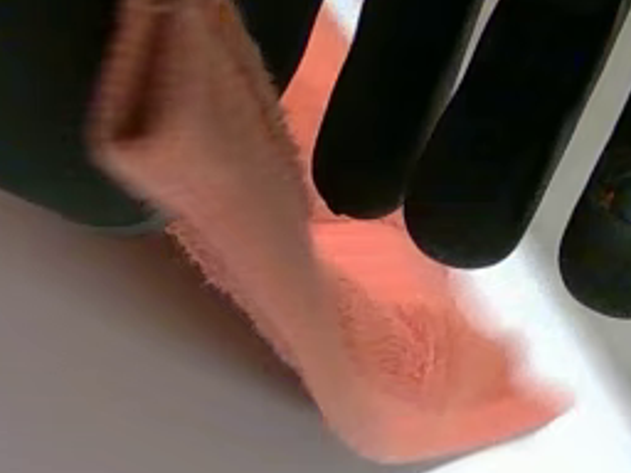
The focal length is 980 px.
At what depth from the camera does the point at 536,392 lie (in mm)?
442

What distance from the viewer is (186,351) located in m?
0.257

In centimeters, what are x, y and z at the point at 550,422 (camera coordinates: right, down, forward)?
(10.8, 8.6, 44.2)

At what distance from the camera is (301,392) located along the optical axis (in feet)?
0.947

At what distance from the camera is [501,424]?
388 millimetres

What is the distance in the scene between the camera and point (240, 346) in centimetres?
27.7

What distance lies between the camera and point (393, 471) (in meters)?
0.303

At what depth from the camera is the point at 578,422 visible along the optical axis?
0.473 metres

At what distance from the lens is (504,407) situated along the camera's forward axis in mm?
399

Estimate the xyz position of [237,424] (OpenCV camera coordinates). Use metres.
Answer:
(-0.020, 0.050, 0.256)

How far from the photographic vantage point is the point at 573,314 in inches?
23.11
